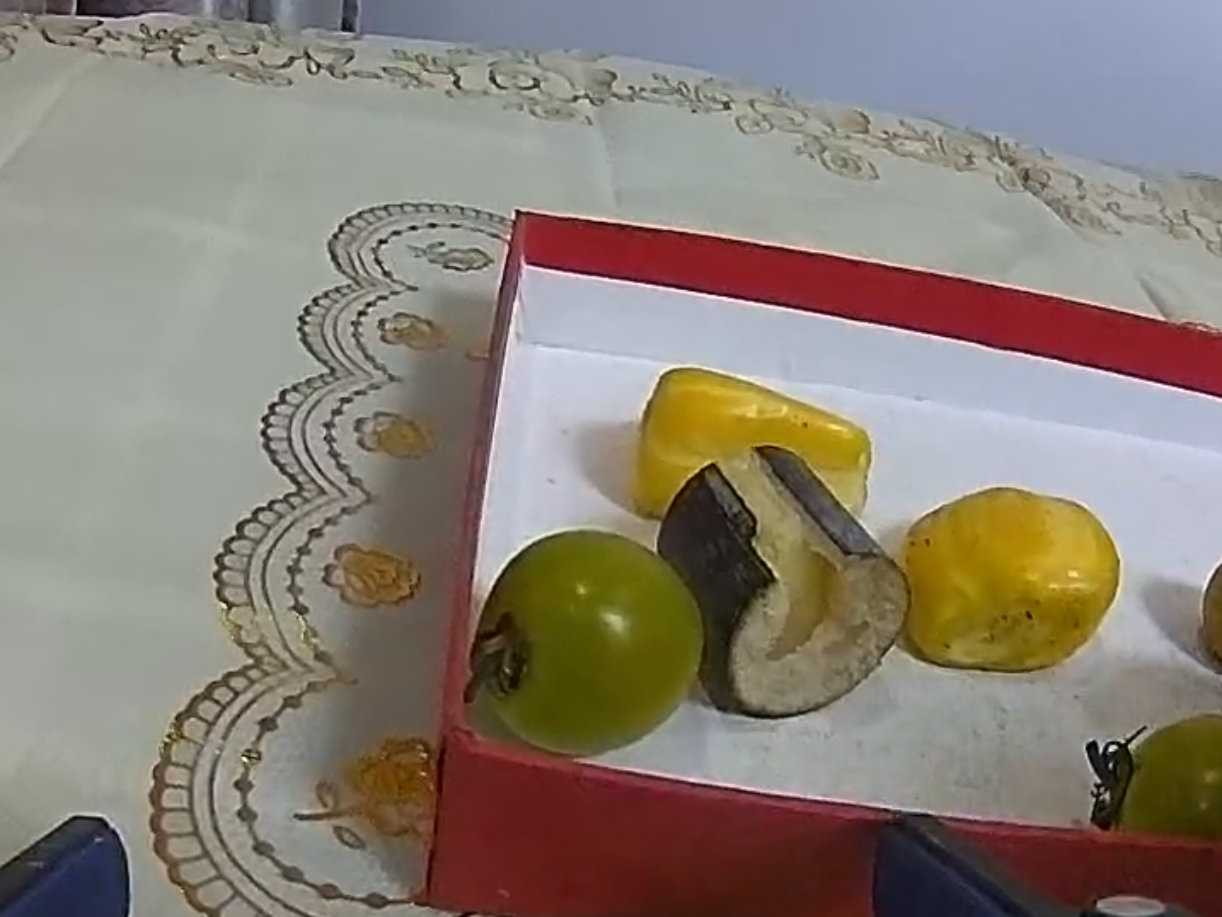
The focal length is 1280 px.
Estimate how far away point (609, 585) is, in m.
0.189
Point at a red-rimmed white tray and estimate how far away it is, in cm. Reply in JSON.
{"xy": [1200, 444], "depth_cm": 32.2}
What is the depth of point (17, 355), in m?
0.285
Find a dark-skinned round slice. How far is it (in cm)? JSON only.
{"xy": [803, 604], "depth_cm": 20.2}
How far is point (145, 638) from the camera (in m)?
0.213
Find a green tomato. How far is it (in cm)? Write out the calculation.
Position in the image: (585, 658)
Edge pixels: (497, 579), (672, 710)
Span in the image = sqrt((672 - 497)**2 + (710 - 579)**2) = 219 px
Real span ~ 3.4 cm
Distance from the camera = focal length * real span / span in the image = 1280 * 3.4 / 219 = 19.9 cm
